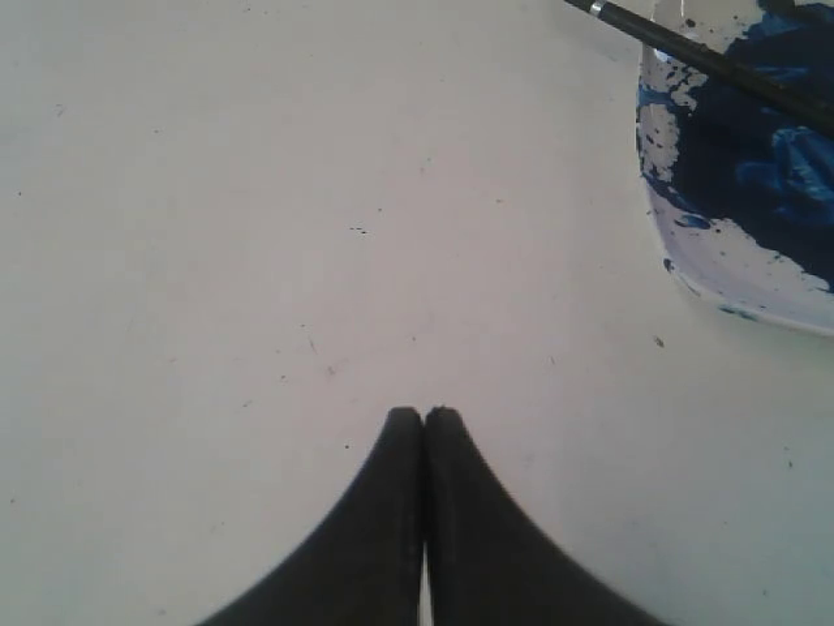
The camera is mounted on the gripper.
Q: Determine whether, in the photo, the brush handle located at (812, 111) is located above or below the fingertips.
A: Above.
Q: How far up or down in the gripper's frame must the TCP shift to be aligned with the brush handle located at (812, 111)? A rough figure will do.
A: Up by 4 cm.
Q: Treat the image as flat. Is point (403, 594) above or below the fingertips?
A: Below.
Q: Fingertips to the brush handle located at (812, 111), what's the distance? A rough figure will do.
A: About 26 cm.
